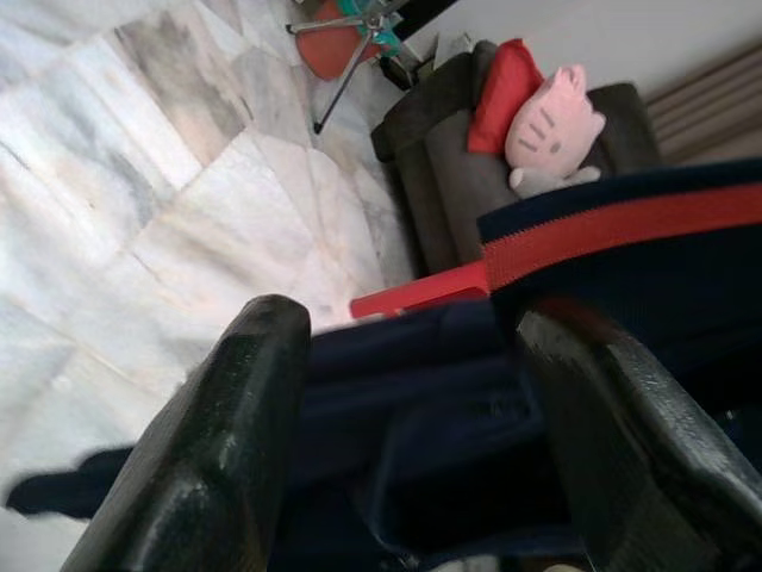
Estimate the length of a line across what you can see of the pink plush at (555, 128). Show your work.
Real size ≈ 30.9 cm
Endpoints: (528, 167), (585, 86)
Apparent size = √((585 − 528)² + (167 − 86)²) = 99 px
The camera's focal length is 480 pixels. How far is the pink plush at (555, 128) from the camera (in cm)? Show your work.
Depth = focal length × real size ÷ apparent size = 480 × 30.9 ÷ 99 = 149.8 cm
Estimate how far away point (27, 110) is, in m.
0.775
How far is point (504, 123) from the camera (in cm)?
154.3
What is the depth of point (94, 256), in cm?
78.1
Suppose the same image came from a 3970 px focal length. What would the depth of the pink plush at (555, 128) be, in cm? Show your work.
Depth = focal length × real size ÷ apparent size = 3970 × 30.9 ÷ 99 = 1239.1 cm
